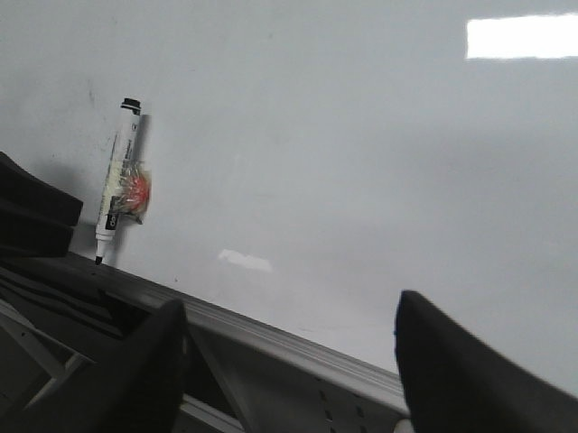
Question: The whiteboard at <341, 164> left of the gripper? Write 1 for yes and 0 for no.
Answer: 0

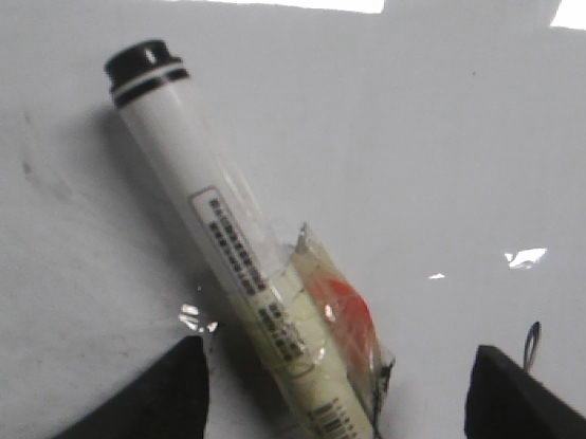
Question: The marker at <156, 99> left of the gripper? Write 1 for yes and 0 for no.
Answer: 1

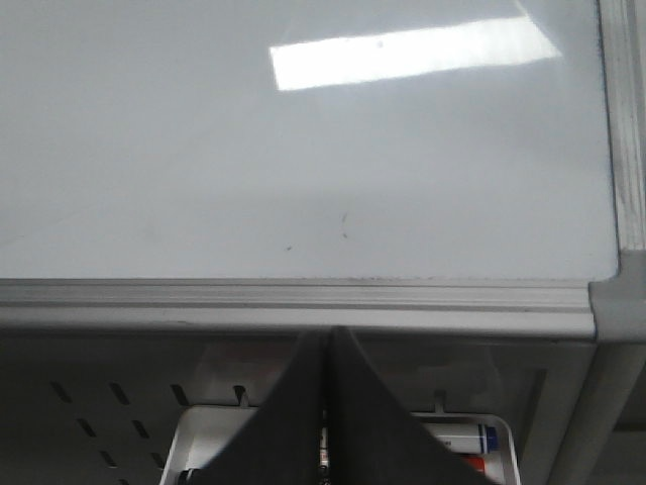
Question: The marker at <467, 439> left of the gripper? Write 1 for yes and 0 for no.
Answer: 0

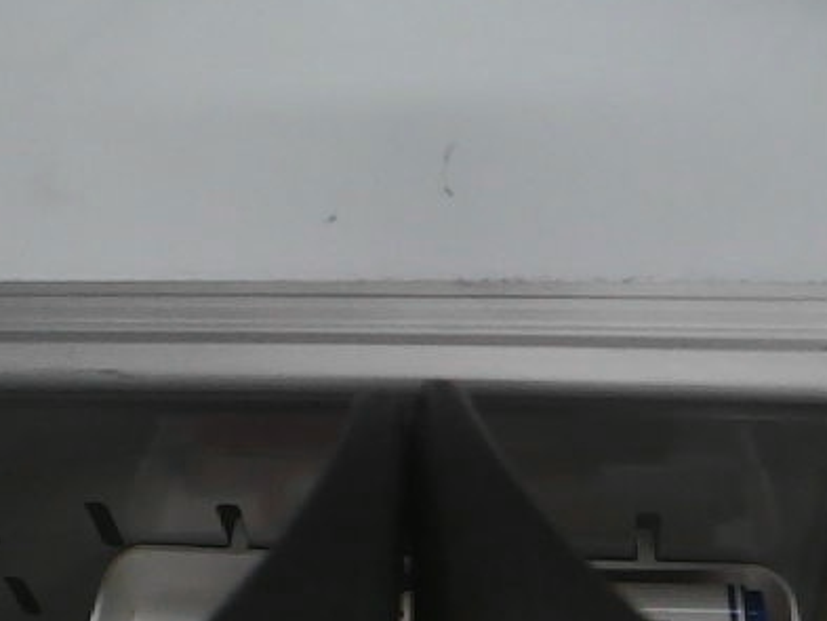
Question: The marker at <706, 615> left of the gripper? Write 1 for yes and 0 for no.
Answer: 0

